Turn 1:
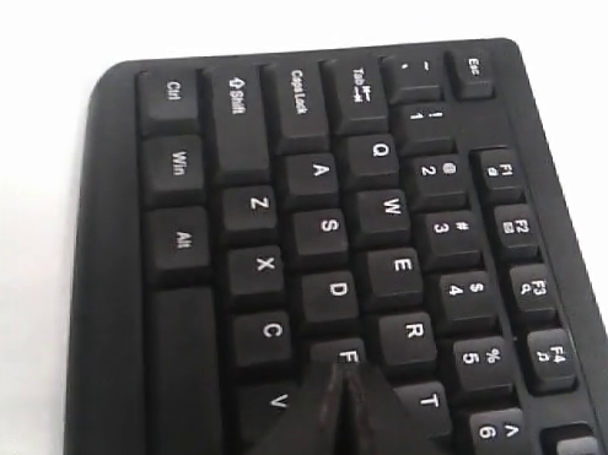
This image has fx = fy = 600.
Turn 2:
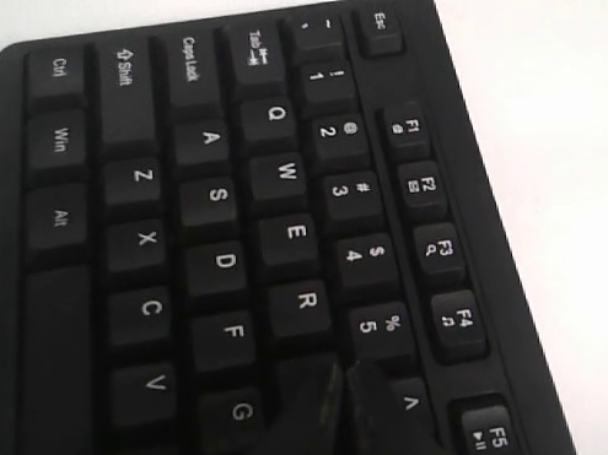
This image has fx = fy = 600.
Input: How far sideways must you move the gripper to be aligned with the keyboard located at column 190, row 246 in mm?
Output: left 39 millimetres
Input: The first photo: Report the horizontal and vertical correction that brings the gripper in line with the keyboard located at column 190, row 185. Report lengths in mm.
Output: left 42 millimetres, up 36 millimetres
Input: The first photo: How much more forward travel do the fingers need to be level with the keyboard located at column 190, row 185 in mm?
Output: approx. 69 millimetres
